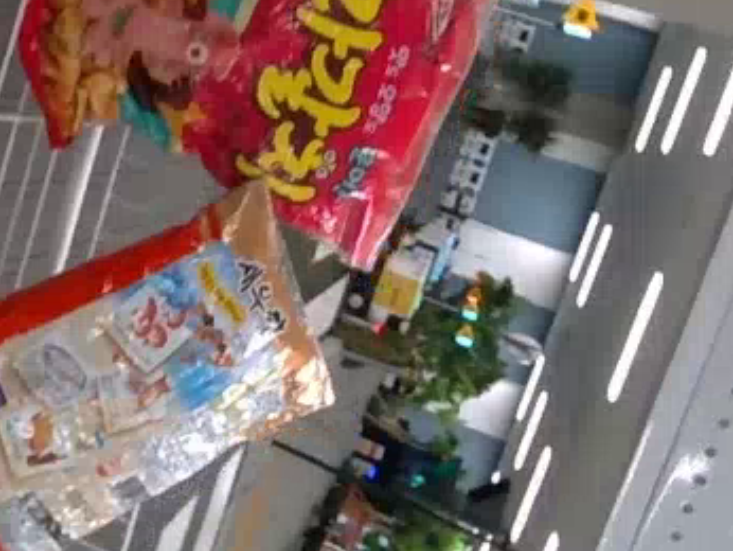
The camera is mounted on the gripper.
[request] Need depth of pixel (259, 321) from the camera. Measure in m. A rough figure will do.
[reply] 0.43 m
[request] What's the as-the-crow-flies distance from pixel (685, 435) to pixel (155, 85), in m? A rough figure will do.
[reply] 0.31 m
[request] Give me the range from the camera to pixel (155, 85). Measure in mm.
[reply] 389 mm
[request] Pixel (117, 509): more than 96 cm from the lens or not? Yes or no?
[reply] no
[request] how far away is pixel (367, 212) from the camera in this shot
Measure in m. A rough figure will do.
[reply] 0.43 m
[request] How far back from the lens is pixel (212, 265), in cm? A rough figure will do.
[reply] 40 cm
